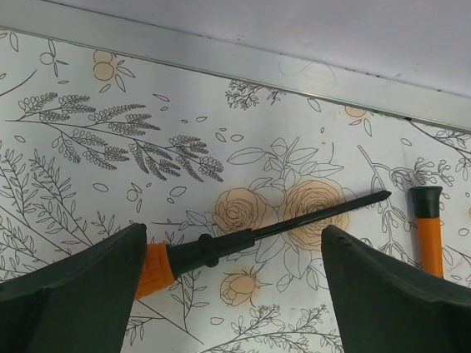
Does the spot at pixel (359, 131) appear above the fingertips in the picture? yes
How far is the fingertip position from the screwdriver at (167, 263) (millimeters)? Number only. 33
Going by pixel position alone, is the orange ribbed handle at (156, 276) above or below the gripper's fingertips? below
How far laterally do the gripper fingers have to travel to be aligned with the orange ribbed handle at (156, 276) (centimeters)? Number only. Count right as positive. -3.3
